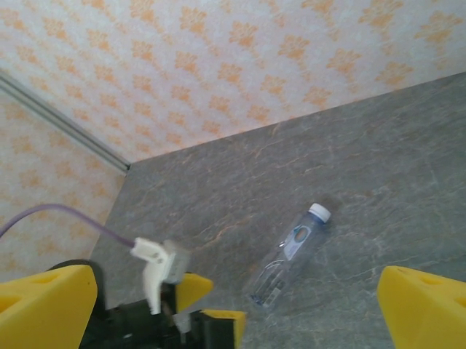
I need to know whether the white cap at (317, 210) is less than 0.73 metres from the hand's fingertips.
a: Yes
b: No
a
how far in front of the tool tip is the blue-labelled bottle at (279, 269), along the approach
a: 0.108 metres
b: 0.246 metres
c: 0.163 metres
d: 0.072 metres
b
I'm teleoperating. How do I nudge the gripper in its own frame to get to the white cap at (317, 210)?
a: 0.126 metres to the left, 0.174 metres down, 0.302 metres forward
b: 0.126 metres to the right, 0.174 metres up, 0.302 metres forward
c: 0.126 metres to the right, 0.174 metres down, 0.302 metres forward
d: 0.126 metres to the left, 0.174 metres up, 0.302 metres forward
c
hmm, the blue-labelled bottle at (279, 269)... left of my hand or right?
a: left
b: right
b
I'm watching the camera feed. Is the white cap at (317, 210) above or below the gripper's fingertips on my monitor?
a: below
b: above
b
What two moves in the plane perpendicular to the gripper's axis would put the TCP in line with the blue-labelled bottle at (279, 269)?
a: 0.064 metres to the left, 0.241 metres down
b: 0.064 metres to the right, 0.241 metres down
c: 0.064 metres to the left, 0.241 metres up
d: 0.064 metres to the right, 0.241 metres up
b
